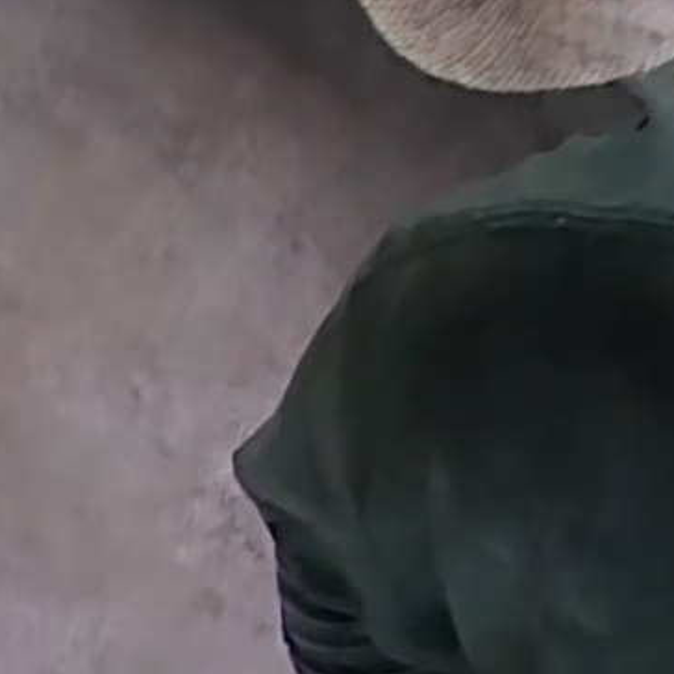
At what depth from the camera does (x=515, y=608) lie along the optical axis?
0.284 meters

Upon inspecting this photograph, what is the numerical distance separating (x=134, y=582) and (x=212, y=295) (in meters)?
0.390

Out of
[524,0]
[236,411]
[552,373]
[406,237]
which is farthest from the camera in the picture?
[236,411]

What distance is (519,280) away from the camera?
0.258 metres

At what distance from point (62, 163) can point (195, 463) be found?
475 millimetres

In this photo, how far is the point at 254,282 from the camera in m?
1.720

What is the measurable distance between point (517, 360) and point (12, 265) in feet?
5.166

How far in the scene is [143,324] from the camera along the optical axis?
1709 millimetres

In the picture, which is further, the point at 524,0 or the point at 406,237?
the point at 524,0

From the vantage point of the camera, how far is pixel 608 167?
27.4 cm

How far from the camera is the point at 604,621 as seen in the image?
10.53 inches

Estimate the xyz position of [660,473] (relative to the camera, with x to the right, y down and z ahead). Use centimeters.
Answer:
(5.8, 2.4, 23.8)

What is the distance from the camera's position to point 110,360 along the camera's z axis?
1724 mm

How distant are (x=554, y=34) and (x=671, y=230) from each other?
1.120m

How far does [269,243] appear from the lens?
67.13 inches

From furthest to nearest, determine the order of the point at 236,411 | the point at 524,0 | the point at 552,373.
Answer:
1. the point at 236,411
2. the point at 524,0
3. the point at 552,373

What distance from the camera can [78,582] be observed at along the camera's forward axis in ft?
5.494

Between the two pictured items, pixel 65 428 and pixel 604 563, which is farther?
pixel 65 428

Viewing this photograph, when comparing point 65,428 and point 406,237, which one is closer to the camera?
point 406,237

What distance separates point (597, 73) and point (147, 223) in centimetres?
76.9

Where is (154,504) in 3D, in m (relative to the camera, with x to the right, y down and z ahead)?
(-0.238, 0.217, 1.671)

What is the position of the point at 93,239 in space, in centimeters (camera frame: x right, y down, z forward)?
(-34.6, -13.8, 180.4)

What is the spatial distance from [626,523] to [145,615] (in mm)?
1521
